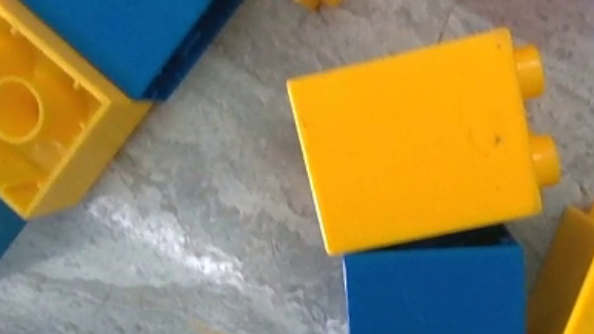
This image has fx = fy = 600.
How much is the width of the lego seen at (420, 140), in cm?
Answer:
3.8 cm
So how far away from us is the lego seen at (420, 140) in this picture, in cm?
Answer:
10.1 cm
